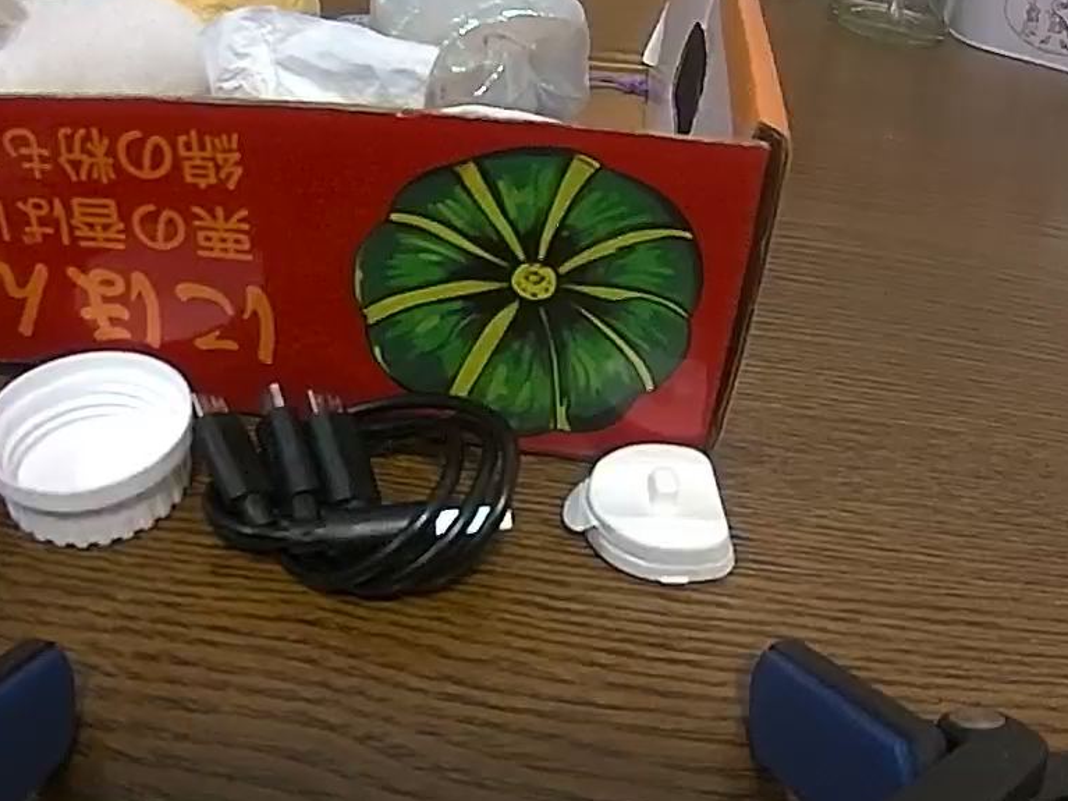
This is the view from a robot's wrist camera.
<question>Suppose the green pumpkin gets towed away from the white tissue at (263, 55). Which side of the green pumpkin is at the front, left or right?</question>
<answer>right</answer>
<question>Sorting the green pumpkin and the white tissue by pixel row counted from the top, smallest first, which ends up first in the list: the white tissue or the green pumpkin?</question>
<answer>the white tissue</answer>
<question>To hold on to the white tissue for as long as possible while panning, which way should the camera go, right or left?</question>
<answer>left</answer>
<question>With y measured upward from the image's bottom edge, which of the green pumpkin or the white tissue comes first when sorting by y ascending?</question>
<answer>the green pumpkin</answer>
